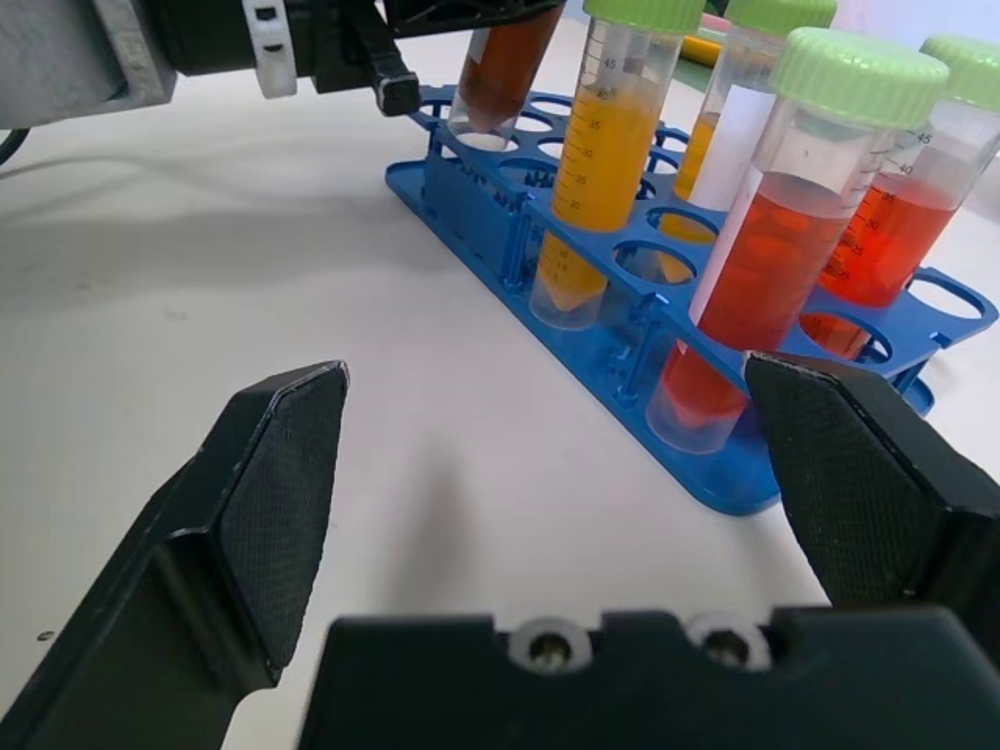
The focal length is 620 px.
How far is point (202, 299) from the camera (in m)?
0.221
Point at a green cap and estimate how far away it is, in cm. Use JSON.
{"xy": [869, 82], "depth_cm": 11.9}
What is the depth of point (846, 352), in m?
0.199
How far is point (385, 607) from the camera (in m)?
0.144
